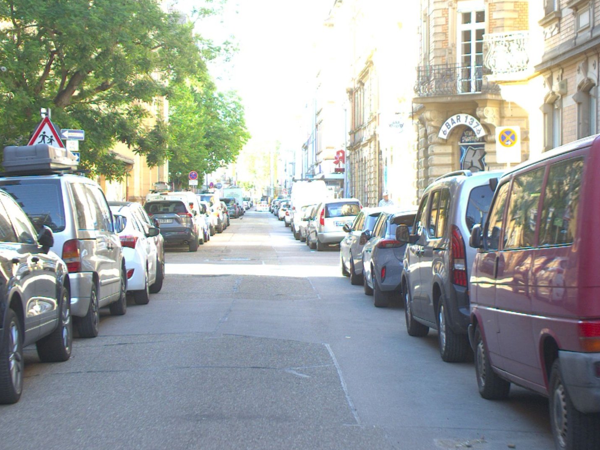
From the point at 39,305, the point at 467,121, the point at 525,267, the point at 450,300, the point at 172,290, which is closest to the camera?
the point at 525,267

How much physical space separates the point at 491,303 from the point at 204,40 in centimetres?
3866

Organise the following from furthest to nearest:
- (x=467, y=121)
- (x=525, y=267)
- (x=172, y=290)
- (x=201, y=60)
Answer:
(x=201, y=60) > (x=467, y=121) > (x=172, y=290) > (x=525, y=267)

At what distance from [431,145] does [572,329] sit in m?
43.9

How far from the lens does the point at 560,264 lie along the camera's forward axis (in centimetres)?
857

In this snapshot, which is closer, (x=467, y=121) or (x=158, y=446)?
(x=158, y=446)

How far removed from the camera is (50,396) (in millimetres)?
11353

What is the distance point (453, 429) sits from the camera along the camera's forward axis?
9.87 m

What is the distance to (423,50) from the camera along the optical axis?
181 feet

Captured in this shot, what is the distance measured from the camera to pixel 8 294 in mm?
10385

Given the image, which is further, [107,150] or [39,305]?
[107,150]

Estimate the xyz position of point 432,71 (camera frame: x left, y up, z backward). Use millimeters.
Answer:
(-4743, 5435, -51774)

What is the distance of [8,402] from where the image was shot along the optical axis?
1095cm

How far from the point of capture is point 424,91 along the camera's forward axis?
5527 cm

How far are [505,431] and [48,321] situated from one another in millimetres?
4224

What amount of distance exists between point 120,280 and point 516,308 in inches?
339

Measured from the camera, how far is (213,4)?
1998 inches

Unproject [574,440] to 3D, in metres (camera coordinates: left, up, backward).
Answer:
(-1.63, -1.27, -8.62)

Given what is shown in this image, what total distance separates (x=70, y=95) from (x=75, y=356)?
31720 millimetres

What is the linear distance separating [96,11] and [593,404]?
32.7 metres

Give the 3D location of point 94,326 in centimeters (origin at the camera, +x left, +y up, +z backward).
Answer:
(229, -113, -1612)

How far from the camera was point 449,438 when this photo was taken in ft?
31.2

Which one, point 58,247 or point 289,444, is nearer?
point 289,444
